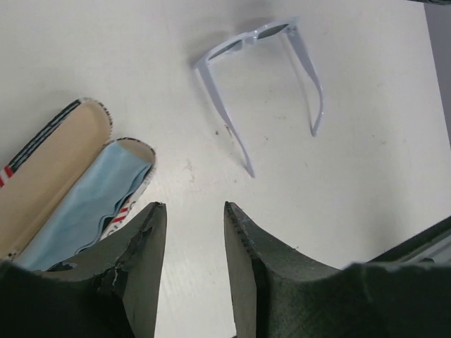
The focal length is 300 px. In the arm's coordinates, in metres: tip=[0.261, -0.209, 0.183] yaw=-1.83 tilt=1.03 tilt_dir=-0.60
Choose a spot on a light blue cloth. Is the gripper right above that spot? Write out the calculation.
Light blue cloth: pixel (113, 177)
Where the gripper would land: (117, 205)
Gap right in the picture ≈ -0.010 m
Gap up in the picture ≈ 0.025 m
Picture right, in the arm's axes = (cos(yaw), sin(yaw)) = (cos(-1.83), sin(-1.83)) = (-0.256, -0.967)
Picture up, in the arm's axes = (-sin(yaw), cos(yaw)) = (0.967, -0.256)
Move = gap right × picture right + gap up × picture up = -0.010 × (-0.256, -0.967) + 0.025 × (0.967, -0.256) = (0.027, 0.003) m
Goal = tip + move = (0.261, -0.209) + (0.027, 0.003) = (0.288, -0.206) m
Length of the move = √(0.027² + 0.003²) = 0.027 m
Lined up (within 0.02 m)? 0.027 ≥ 0.02, so no
